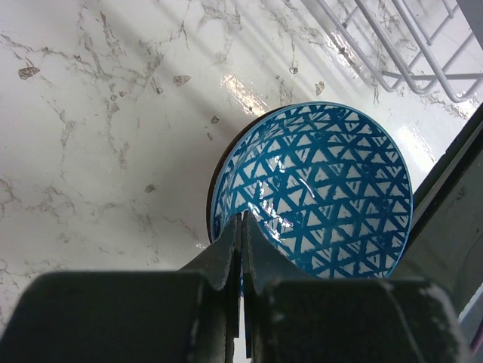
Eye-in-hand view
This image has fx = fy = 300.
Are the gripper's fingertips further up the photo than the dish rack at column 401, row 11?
no
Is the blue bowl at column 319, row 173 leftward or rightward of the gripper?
right
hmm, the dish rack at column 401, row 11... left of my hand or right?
right
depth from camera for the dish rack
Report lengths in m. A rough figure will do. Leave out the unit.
0.24
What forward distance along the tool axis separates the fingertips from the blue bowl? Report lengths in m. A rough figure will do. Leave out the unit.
0.05
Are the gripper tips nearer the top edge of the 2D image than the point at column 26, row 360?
yes
